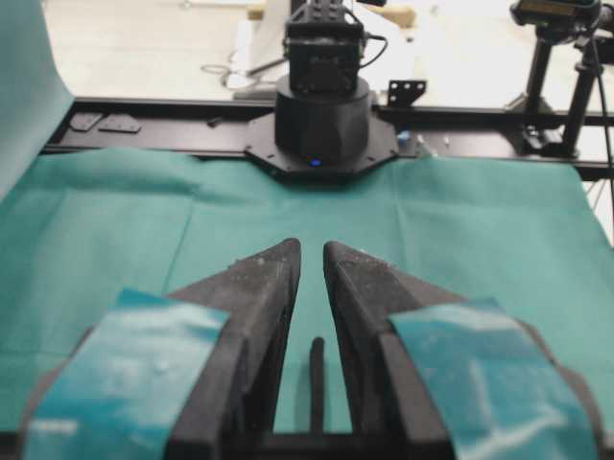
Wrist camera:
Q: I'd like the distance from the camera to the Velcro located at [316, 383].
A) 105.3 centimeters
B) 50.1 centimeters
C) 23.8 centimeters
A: B)
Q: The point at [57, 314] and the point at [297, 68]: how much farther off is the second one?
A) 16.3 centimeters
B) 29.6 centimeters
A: A)
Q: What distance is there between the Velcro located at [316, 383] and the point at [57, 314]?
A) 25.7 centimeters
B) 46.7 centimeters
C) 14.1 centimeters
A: A)
